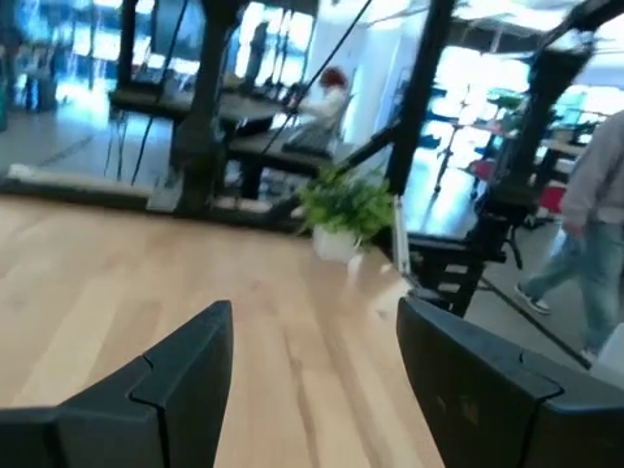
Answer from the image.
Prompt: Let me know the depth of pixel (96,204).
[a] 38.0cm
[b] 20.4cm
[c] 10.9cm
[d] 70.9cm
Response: d

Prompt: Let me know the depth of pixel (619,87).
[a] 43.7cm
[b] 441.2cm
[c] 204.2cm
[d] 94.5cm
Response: b

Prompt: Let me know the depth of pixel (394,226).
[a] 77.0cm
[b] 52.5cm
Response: a

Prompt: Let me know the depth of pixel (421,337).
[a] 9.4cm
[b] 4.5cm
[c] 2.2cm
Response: a

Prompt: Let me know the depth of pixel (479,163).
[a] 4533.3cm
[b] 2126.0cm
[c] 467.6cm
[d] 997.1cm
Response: c

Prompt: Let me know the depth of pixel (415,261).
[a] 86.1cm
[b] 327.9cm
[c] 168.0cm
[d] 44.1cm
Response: a

